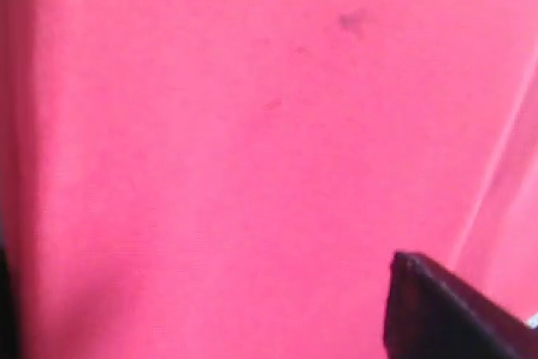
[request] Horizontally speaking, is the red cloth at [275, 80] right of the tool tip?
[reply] Yes.
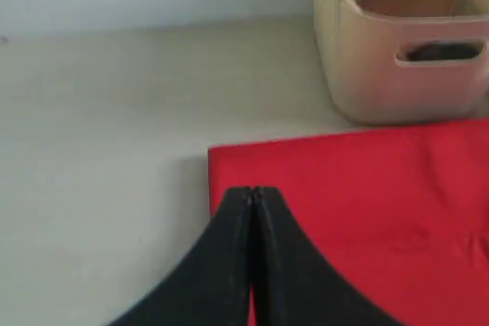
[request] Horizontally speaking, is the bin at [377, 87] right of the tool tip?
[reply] Yes.
